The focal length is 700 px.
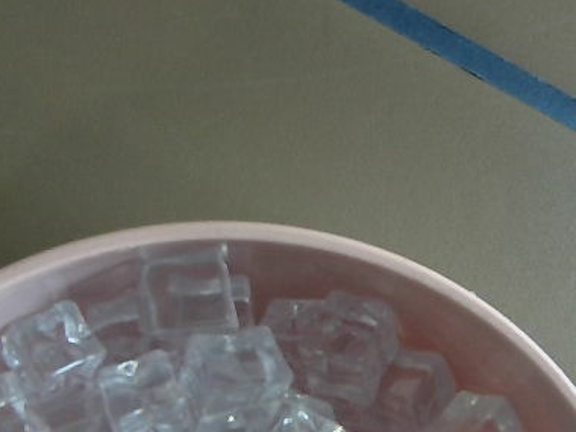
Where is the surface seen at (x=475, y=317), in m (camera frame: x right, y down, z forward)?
(0.041, 0.022, 0.151)

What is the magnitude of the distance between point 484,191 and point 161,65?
12.0 centimetres

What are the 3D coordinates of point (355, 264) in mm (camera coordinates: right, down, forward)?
(15, 11, 156)

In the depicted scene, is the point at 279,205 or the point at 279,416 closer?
the point at 279,416

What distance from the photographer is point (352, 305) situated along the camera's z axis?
200 mm

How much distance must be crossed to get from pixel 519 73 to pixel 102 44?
143mm

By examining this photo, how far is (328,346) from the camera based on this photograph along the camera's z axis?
0.660 feet

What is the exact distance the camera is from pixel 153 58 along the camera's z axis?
23.8 cm

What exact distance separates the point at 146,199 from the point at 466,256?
0.114m

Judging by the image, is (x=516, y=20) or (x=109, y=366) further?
(x=516, y=20)

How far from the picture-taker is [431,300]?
0.163 m

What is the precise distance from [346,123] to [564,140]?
79 mm

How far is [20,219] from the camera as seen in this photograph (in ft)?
0.786

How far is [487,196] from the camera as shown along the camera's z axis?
0.247 meters

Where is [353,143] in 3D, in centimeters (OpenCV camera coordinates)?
(2.3, -2.5, 24.3)

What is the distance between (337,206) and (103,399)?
0.331ft

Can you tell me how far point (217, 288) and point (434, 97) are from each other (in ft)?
0.353

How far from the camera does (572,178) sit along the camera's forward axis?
248 mm

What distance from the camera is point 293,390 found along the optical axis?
0.655 feet

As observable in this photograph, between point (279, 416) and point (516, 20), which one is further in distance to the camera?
point (516, 20)

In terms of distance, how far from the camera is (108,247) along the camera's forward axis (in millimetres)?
143
